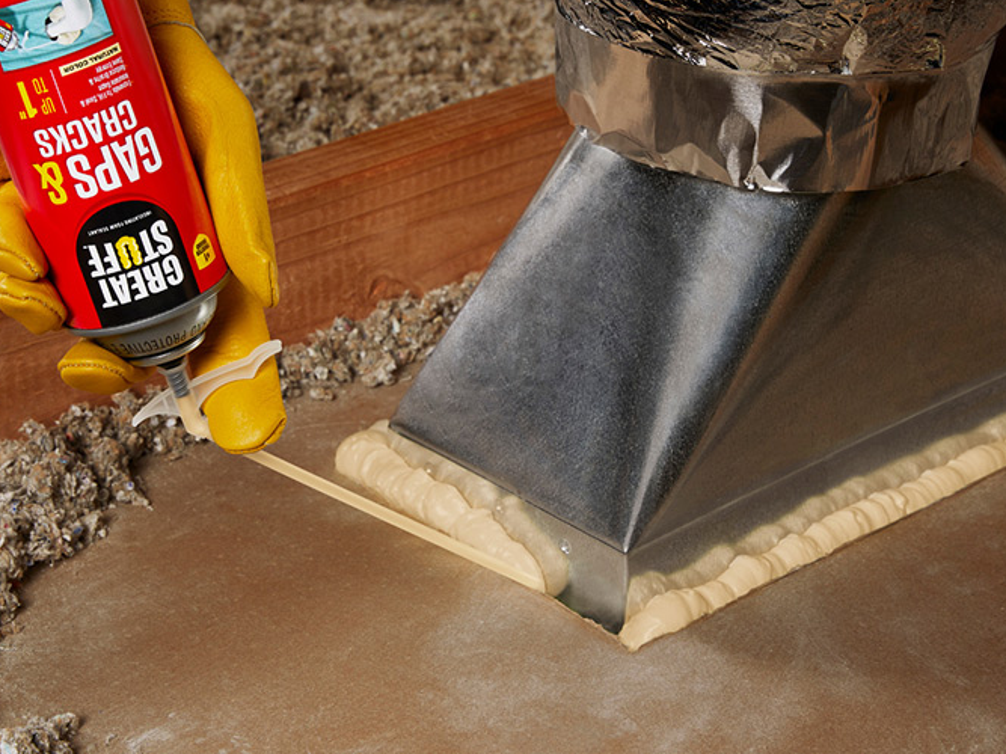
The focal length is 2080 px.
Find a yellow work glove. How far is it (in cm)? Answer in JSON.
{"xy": [220, 183], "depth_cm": 80.4}
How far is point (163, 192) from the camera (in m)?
0.770
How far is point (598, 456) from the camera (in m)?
0.965
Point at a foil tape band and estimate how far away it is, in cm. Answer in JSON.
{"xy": [768, 118], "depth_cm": 90.2}
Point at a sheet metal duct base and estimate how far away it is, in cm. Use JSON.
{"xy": [739, 350], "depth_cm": 94.9}
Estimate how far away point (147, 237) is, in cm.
76.7
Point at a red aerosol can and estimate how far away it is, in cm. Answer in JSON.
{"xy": [83, 118], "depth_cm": 74.8}
